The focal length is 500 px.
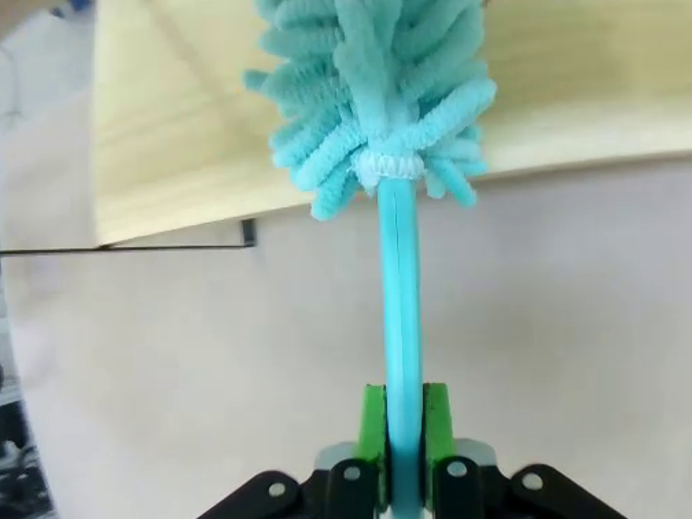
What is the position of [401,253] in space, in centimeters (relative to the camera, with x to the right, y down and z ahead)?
(1.4, -0.2, 12.6)

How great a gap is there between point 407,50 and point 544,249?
0.230 meters

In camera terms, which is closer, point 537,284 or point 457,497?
point 457,497

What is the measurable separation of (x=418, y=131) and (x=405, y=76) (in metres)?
0.016

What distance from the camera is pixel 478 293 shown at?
0.341m

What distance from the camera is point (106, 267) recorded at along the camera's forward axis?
1.699 feet

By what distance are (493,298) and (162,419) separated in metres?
0.365

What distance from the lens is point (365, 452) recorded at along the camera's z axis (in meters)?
0.110

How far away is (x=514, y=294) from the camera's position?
1.082 feet

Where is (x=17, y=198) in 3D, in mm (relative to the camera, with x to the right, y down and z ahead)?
(-470, -90, 609)

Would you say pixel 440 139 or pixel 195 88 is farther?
pixel 195 88

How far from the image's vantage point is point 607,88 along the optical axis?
18.7 cm

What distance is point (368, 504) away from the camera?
91 millimetres

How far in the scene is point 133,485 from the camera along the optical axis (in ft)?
1.736

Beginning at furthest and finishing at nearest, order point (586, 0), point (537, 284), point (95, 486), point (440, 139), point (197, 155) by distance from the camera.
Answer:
point (95, 486), point (537, 284), point (197, 155), point (586, 0), point (440, 139)

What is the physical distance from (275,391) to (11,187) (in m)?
0.518

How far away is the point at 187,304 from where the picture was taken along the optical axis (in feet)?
1.520

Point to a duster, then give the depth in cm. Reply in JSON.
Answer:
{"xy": [378, 52], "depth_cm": 12.3}
